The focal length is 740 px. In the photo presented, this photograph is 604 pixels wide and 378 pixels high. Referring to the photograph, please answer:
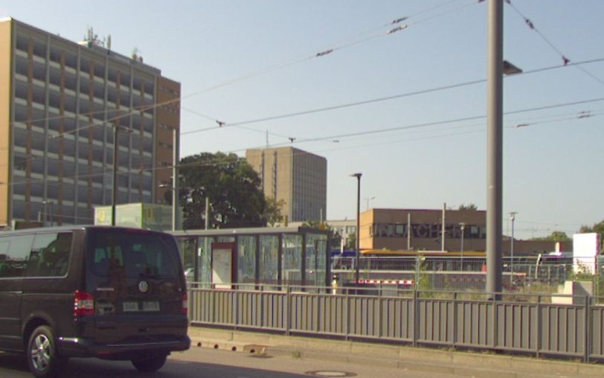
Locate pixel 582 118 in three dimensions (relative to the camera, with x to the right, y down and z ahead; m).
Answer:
(7.88, -1.89, 21.30)

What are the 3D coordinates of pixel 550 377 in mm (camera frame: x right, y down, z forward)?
(3460, 2553, 10214)

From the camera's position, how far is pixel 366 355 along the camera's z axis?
41.9 ft

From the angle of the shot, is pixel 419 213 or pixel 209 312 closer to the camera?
pixel 209 312

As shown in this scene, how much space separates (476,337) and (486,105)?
3.61m

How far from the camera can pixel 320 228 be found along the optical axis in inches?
1286

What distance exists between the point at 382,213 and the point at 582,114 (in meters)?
55.7

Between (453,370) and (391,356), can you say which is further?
(391,356)

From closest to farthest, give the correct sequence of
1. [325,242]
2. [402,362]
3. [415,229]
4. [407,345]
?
[402,362] → [407,345] → [325,242] → [415,229]

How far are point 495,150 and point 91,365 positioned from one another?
6950 millimetres

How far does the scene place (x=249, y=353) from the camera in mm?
13784

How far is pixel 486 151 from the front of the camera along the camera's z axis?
12.0 m

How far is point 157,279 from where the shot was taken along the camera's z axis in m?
8.78

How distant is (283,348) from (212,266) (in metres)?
4.61

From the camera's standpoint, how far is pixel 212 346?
30.1 feet

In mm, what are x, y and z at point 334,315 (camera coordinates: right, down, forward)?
(589, 2254, 13426)

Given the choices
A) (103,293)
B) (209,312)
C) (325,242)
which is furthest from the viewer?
(325,242)

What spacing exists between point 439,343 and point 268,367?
111 inches

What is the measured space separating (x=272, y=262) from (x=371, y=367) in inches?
672

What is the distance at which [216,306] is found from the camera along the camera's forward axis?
31.6 feet

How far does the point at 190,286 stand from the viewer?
921 cm

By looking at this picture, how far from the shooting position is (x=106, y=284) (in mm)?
8423
